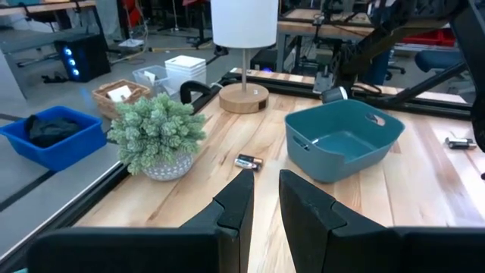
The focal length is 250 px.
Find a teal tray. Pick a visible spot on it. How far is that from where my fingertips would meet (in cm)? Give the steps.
Where the fingertips would meet: at (267, 181), depth ≈ 11.0 cm
Teal tray: at (342, 133), depth ≈ 55.7 cm
Ahead = object depth - fingertip depth = 55.7 - 11.0 = 44.7 cm
Right of the fingertips ≈ 21.3 cm
Down from the fingertips ≈ -3.0 cm
Straight-line distance = √(ahead² + right² + down²) = √(44.7² + 21.3² + (-3.0)²) = 49.6 cm
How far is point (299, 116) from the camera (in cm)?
49.2
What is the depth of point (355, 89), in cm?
71.6
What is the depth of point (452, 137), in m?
0.535
